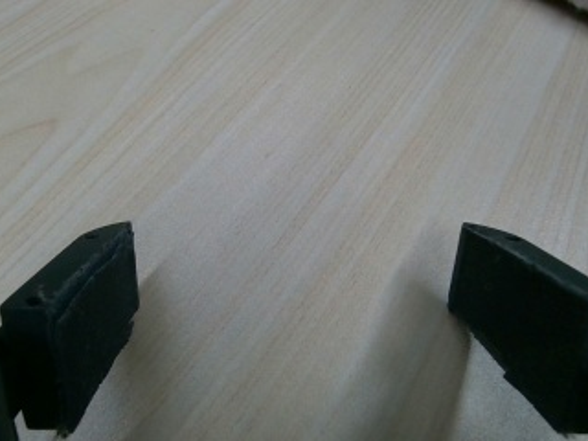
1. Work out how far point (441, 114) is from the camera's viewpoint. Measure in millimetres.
It's roughly 138mm from the lens.
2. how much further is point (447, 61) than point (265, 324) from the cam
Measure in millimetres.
Point (447, 61) sits 50mm further back.
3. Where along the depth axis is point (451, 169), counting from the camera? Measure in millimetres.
Roughly 127mm from the viewpoint.
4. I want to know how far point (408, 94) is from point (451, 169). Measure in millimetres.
Roughly 32mm in a straight line.
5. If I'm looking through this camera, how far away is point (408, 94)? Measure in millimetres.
Close to 141mm.
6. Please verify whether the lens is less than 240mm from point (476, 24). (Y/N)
Y
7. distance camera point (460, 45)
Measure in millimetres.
Roughly 155mm.
